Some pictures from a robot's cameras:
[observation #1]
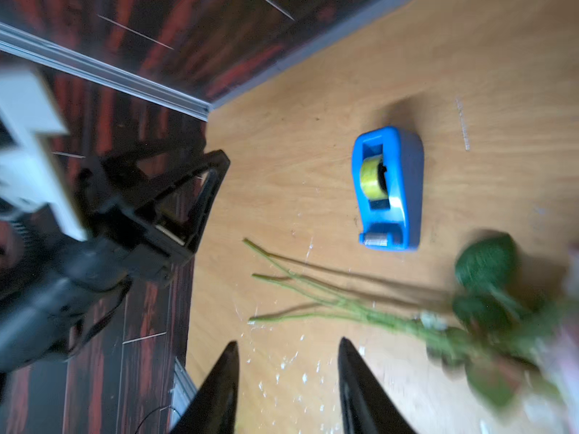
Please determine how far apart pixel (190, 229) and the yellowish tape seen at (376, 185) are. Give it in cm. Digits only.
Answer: 16.9
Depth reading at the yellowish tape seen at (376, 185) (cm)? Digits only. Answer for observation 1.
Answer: 23.3
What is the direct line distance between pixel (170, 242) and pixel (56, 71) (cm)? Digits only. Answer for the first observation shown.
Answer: 65.4
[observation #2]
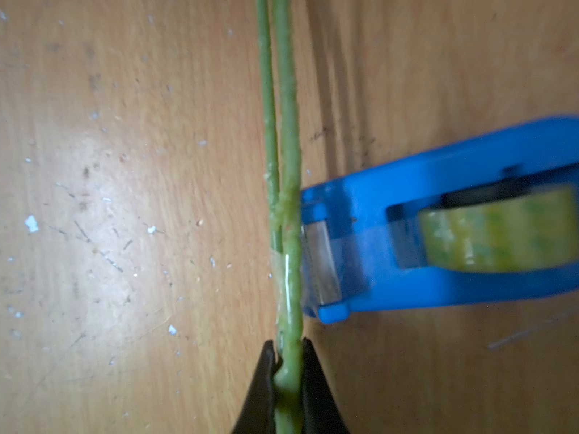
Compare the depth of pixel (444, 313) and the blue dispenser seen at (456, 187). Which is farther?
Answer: pixel (444, 313)
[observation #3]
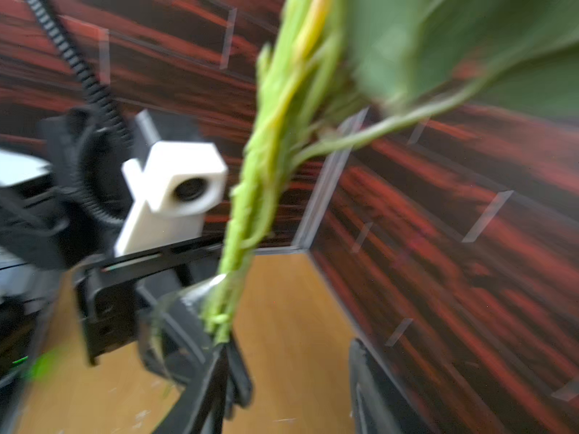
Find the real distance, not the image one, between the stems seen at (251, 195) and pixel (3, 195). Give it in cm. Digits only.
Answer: 24.0
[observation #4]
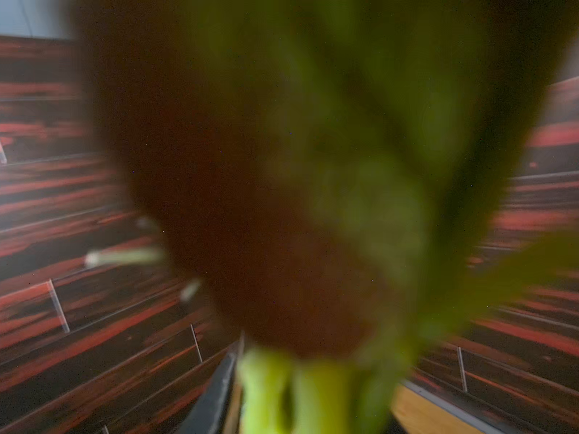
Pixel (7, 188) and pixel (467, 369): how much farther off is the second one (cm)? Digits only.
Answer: 8.9
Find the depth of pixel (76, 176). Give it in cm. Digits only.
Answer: 51.0
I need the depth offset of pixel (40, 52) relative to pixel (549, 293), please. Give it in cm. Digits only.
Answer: 8.0
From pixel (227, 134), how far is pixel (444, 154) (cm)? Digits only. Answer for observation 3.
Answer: 52.9
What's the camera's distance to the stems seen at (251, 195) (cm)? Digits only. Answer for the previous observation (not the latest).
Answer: 8.1
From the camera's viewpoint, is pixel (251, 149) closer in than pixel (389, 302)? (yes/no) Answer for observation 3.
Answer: Yes.
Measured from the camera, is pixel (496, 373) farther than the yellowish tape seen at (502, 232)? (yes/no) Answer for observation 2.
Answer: Yes.
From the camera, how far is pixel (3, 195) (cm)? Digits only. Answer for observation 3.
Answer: 18.7
